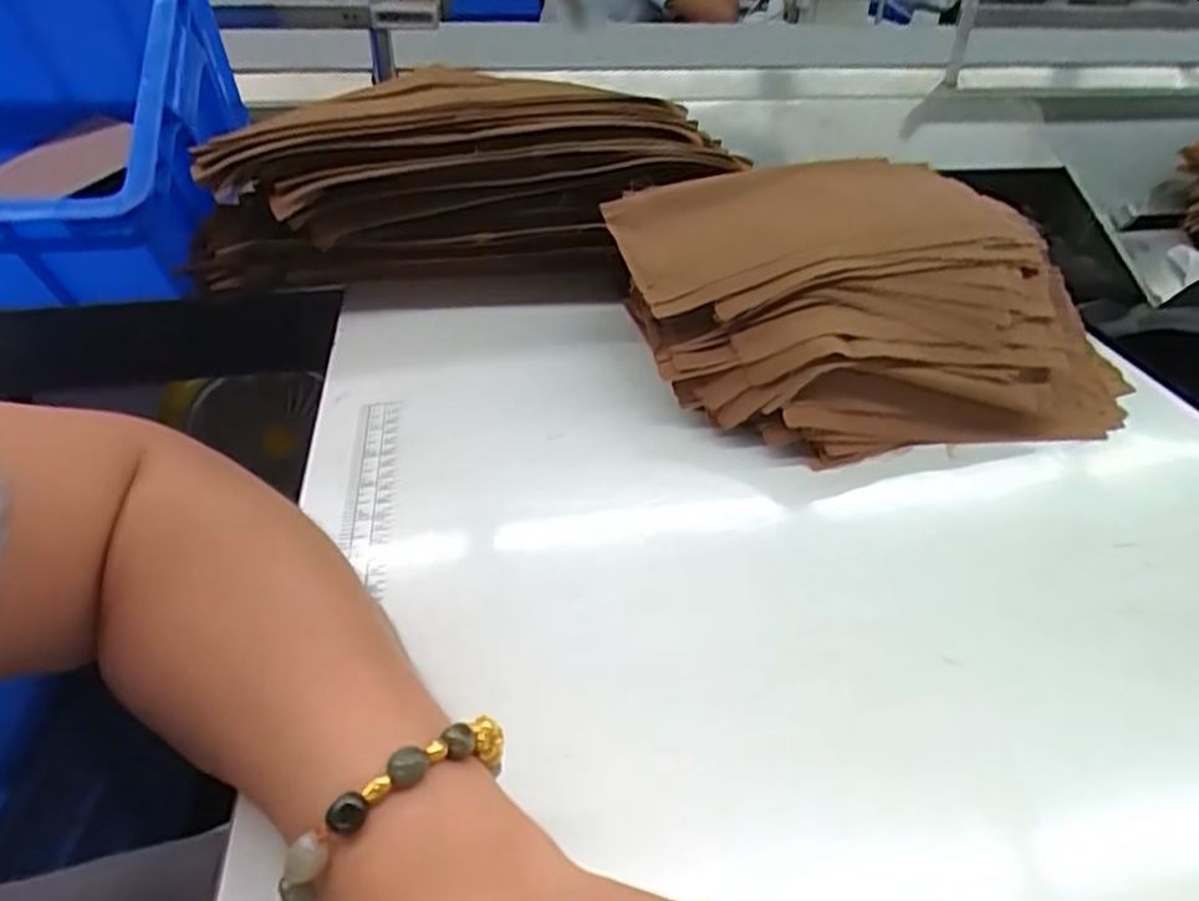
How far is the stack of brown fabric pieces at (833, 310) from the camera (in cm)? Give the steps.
Edges: (605, 207), (1122, 423)
Physical size: about 35.2 cm
Size in the image = sqrt((1122 - 605)^2 + (423 - 207)^2) = 560 px
Focal length: about 740 px
Distance from the camera = focal length * physical size / size in the image = 740 * 35.2 / 560 = 46.5 cm
